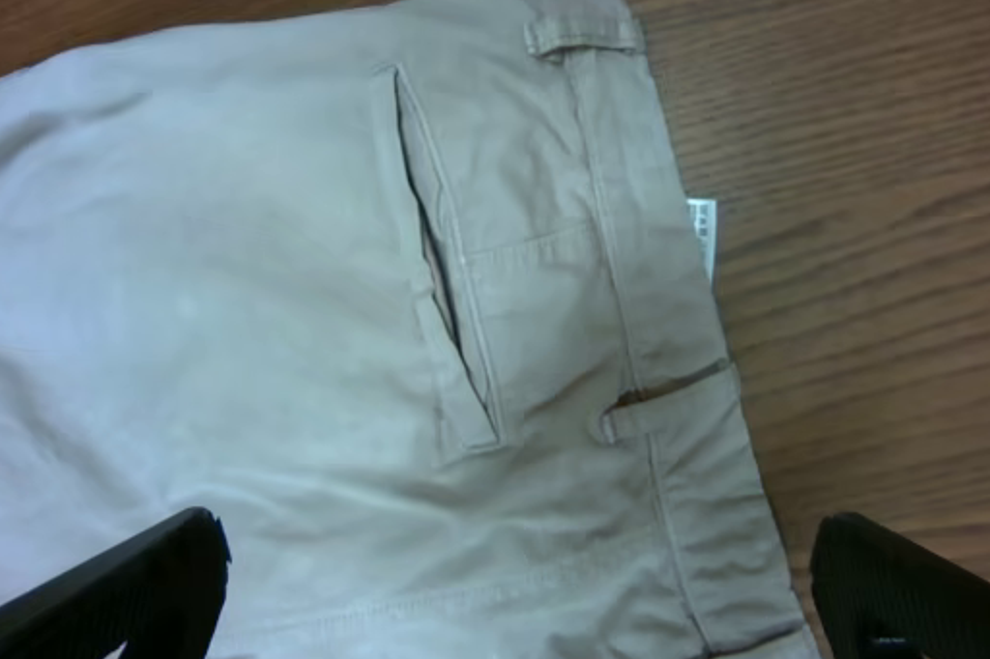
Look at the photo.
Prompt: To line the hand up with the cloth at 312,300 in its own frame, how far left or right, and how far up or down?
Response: 0.089 m to the left, 0.035 m down.

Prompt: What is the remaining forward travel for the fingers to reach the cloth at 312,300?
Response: 0.174 m.

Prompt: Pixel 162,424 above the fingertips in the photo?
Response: Yes.

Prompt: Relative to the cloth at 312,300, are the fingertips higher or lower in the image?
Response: Lower.

